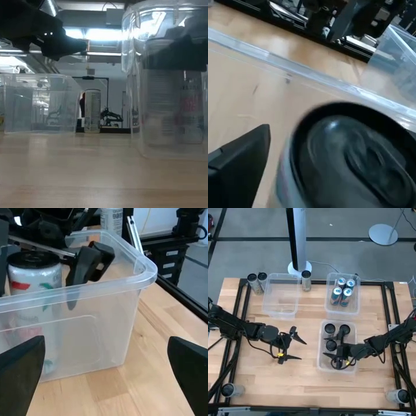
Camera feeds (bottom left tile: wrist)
how far do I still have to push forward to be even with the white-and-red label at (33, 281)
[A] 83 mm
[B] 46 mm
[C] 150 mm
[D] 270 mm
-> [A]
Am I to the right of the white-and-red label at (33, 281), meaning I should slide left?
[A] No
[B] Yes
-> [B]
